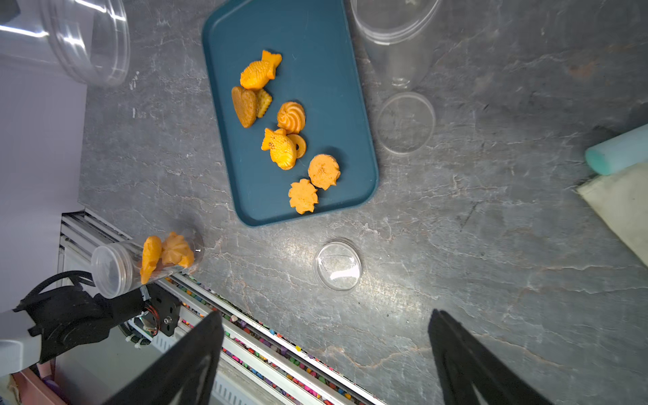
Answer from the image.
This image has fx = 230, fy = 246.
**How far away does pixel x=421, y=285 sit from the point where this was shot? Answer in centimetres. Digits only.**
26.9

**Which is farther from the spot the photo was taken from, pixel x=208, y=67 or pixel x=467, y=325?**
pixel x=208, y=67

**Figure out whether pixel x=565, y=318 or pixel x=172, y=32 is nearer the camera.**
pixel x=565, y=318

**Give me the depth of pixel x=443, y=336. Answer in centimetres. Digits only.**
8.3

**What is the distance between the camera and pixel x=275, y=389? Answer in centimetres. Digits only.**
36.0

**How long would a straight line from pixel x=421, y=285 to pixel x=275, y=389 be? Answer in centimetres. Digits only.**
28.4

